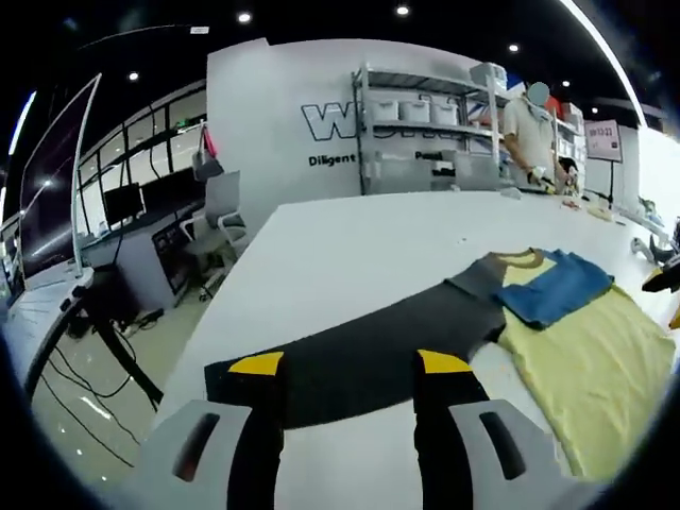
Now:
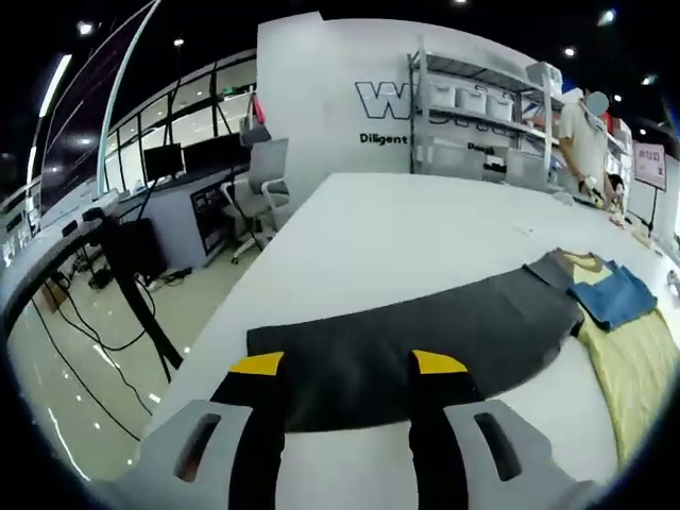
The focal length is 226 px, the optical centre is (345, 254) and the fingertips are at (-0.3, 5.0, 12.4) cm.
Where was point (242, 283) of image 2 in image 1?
[209, 312]
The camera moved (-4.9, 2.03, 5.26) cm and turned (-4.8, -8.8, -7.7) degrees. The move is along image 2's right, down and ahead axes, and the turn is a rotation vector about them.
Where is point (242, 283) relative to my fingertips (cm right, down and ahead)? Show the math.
Same point in image 1: (209, 312)
Lens distortion: too large to triangulate
Depth by eye: about 23.0 cm
Right of the camera: about -11.3 cm
Down from the camera: about 3.2 cm
From the fingertips = (right, down, depth) - fingertips = (-11.3, 3.2, 23.0) - (-0.3, 5.0, 12.4) = (-11.0, -1.8, 10.6) cm
Between the fingers? no
